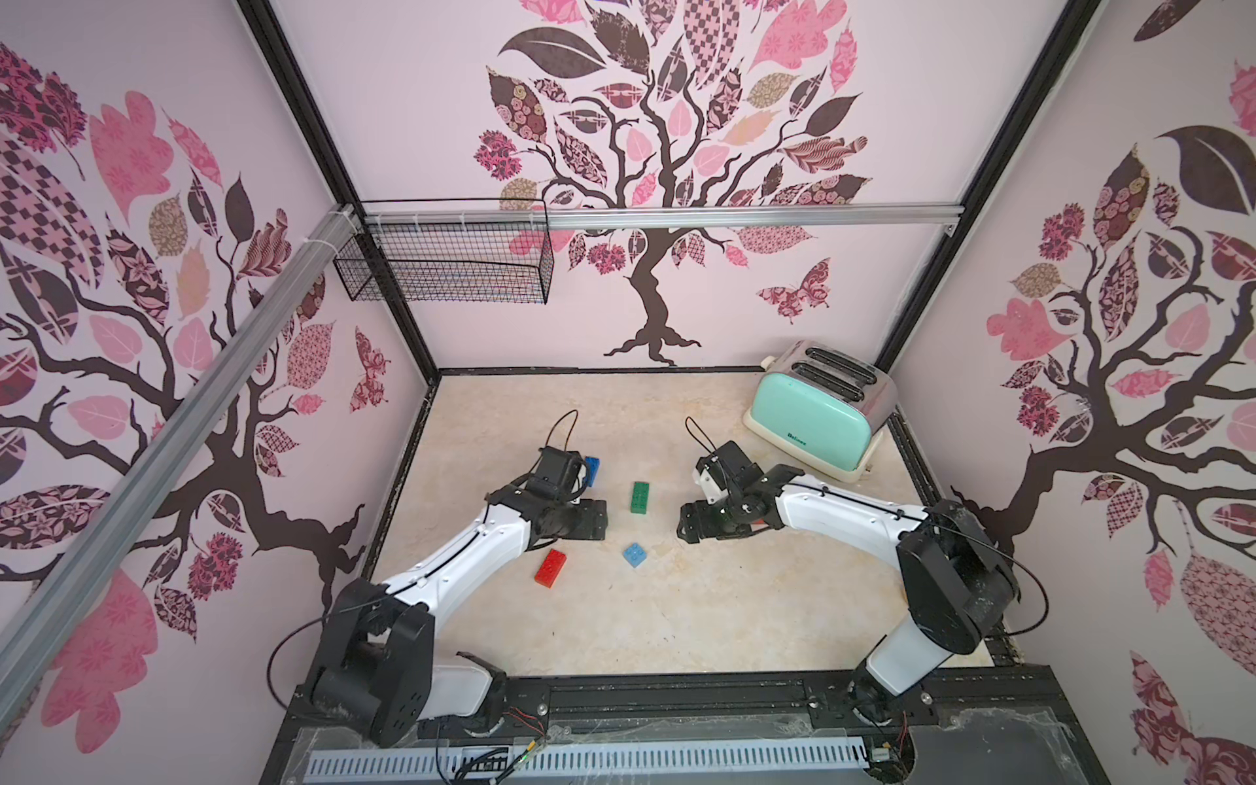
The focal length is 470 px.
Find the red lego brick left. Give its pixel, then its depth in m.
(547, 573), 0.880 m
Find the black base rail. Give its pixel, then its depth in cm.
(1007, 708), 75.5 cm
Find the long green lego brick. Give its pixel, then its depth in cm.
(640, 493), 99.1 cm
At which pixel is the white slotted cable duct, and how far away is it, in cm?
(843, 755), 71.8 cm
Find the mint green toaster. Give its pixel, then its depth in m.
(830, 409), 0.925 m
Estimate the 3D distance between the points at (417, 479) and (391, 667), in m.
0.672
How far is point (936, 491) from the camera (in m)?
1.069
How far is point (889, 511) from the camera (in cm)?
52.5
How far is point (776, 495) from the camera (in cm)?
63.4
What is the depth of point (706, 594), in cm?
87.5
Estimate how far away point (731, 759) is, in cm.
71.4
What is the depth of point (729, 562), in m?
0.912
